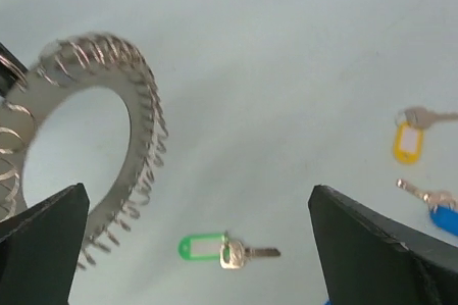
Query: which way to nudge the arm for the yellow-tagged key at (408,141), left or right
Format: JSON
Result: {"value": "right"}
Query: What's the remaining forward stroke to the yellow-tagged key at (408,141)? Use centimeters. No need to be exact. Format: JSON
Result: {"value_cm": 16}
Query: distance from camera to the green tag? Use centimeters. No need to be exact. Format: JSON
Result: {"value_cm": 37}
